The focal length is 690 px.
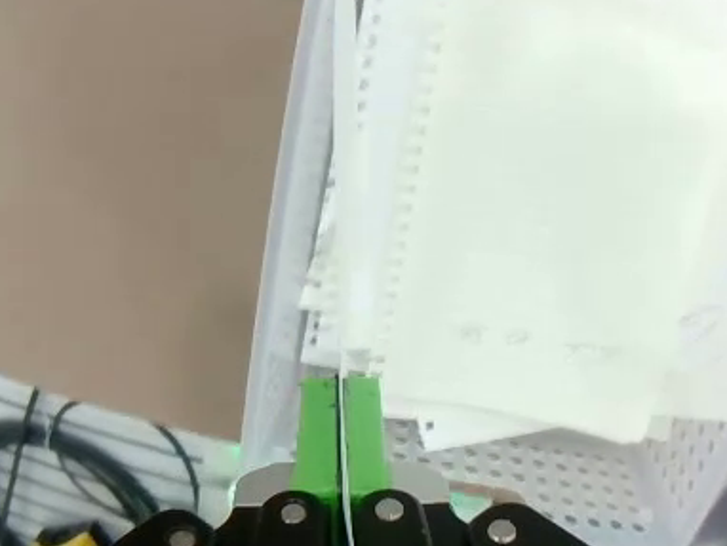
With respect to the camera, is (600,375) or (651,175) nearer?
(651,175)

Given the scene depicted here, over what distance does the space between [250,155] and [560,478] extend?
217mm

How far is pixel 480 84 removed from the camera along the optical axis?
0.263 metres

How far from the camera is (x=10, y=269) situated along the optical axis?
1.123ft

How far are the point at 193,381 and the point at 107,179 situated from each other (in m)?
0.115

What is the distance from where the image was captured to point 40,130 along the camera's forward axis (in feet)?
1.017

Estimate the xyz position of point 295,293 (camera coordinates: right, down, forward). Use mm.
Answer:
(-28, 9, 290)

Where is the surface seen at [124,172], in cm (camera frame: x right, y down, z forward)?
(-11.4, -4.8, 31.6)

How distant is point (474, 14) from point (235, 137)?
0.121 m

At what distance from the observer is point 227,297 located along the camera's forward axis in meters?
0.337

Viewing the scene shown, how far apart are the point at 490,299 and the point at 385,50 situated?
118mm

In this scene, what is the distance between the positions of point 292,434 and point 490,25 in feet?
0.680

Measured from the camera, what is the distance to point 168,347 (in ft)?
1.152

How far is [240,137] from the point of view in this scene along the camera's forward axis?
30.5 centimetres

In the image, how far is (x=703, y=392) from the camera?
29.0 cm

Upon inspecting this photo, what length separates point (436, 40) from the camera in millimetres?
252

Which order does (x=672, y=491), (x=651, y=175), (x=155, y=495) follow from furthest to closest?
(x=155, y=495) → (x=672, y=491) → (x=651, y=175)

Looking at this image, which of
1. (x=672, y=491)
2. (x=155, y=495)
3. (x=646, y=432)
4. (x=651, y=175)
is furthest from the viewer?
(x=155, y=495)

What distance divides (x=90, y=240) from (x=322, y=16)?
0.184 meters

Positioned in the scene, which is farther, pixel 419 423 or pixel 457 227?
pixel 419 423

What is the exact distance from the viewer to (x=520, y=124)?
0.270m

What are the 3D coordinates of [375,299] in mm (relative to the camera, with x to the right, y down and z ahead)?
(5, 12, 304)

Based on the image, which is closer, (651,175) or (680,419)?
(651,175)
